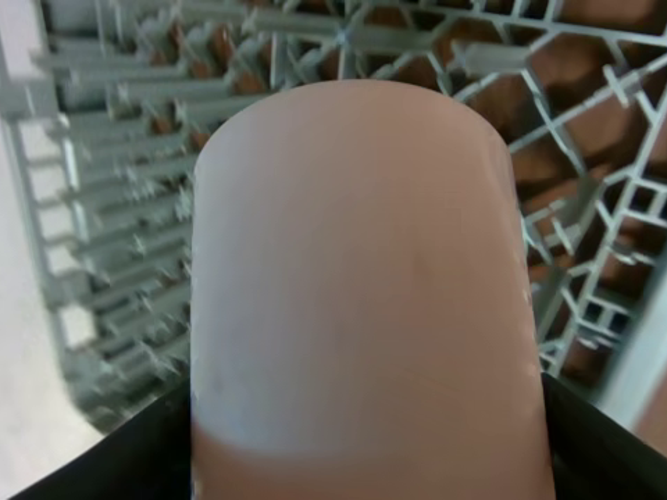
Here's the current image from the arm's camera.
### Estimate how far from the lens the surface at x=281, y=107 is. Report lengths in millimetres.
roughly 79 mm

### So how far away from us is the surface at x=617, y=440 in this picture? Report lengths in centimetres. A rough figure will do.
roughly 7 cm

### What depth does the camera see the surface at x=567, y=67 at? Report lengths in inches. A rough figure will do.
roughly 8 in

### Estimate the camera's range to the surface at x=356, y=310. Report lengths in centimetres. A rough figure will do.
roughly 7 cm

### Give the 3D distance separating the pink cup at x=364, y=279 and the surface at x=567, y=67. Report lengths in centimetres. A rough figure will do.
roughly 21 cm

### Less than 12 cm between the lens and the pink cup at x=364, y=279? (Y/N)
Y

